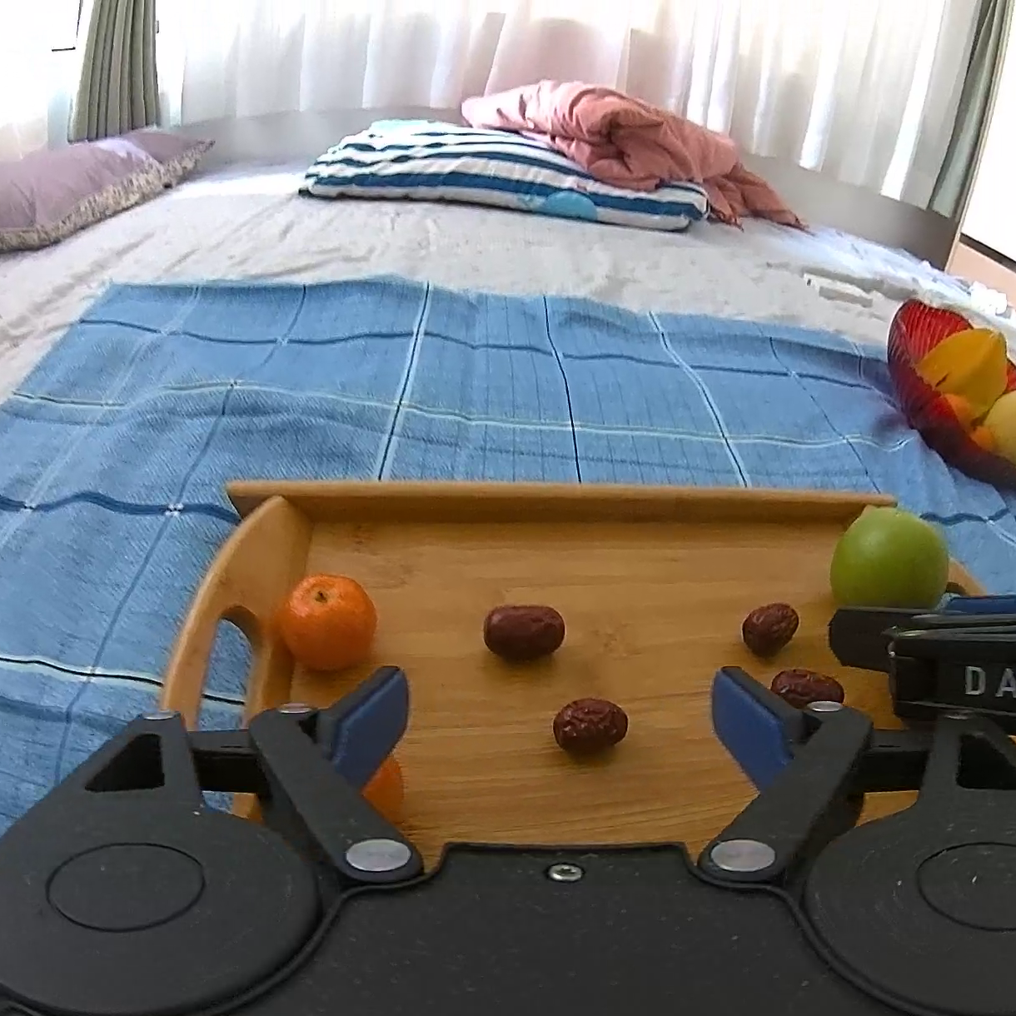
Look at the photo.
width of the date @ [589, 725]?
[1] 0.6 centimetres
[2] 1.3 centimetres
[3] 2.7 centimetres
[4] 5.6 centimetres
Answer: 3
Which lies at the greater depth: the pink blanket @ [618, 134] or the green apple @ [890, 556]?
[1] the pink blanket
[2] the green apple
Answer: 1
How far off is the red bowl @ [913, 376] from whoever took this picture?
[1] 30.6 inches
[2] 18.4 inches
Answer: 2
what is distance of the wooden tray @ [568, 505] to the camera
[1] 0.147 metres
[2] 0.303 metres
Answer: 2
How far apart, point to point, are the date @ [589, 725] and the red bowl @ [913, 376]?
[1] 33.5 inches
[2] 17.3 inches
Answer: 2
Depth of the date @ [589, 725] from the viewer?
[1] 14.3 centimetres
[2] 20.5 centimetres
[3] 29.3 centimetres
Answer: 2
